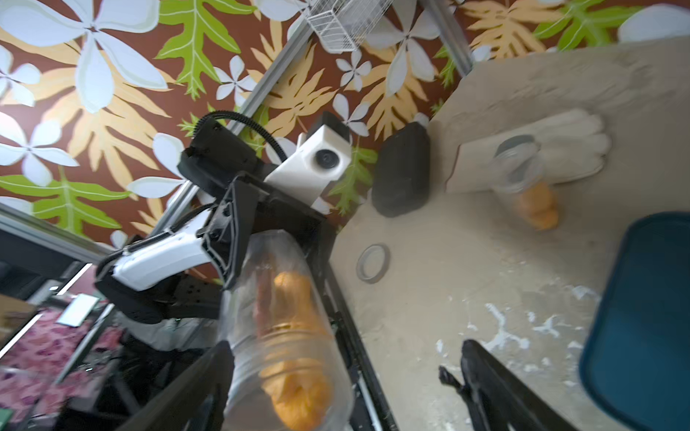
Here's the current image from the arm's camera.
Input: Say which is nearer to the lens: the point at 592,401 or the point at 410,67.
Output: the point at 592,401
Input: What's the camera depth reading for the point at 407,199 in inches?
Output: about 22.3 in
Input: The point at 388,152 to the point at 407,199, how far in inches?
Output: about 7.1 in
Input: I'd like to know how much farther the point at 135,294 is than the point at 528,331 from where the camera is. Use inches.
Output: about 2.8 in
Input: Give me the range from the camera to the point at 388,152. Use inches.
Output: about 27.1 in
